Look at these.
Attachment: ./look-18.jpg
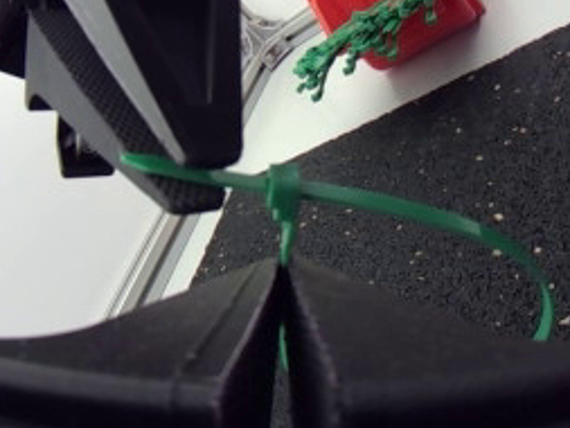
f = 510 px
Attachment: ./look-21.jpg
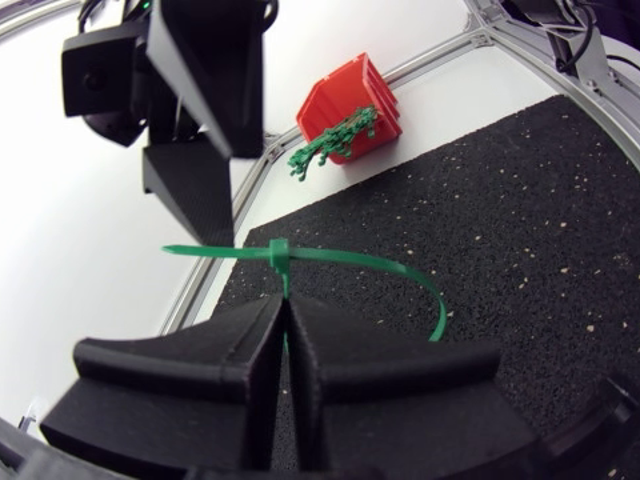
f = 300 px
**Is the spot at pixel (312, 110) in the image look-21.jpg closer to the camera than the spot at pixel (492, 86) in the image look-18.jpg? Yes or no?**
No.

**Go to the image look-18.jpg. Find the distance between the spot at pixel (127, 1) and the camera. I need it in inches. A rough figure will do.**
3

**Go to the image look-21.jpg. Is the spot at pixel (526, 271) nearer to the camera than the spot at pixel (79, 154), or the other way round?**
spot at pixel (526, 271)

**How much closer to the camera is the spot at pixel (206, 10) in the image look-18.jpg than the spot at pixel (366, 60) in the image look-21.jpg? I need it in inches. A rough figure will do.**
16

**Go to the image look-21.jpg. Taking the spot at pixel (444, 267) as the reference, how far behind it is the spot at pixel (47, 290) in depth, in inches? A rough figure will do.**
3

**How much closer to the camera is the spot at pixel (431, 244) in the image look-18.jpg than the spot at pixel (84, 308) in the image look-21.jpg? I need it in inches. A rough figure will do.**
3

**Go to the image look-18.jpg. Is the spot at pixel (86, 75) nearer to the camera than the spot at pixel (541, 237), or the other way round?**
spot at pixel (86, 75)

